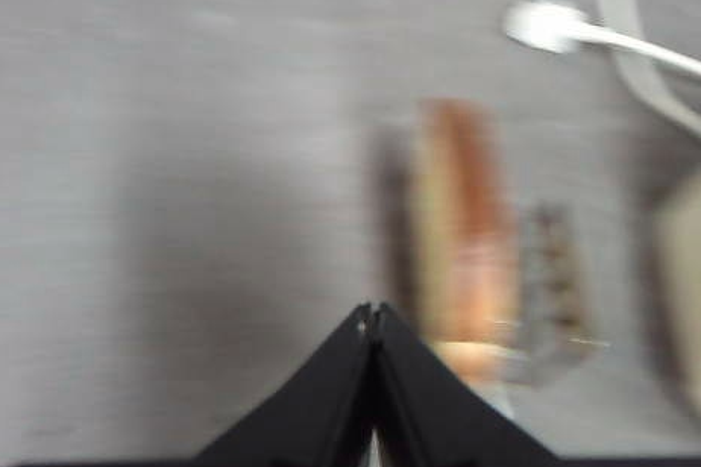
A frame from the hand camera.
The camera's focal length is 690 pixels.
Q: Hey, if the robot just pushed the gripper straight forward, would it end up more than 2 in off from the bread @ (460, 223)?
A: no
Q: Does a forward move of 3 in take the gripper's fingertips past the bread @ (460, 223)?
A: no
